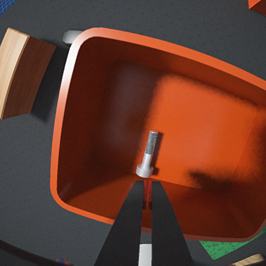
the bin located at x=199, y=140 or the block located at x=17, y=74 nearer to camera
The block
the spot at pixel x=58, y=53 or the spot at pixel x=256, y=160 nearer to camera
The spot at pixel x=256, y=160
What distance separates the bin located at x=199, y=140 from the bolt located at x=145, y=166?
5.6 centimeters
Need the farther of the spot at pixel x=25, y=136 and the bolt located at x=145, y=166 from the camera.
The spot at pixel x=25, y=136
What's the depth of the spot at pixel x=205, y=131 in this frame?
15.4 centimeters
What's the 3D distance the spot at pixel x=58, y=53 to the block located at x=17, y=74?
5.0 centimeters
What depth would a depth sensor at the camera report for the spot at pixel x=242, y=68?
13.8 centimeters
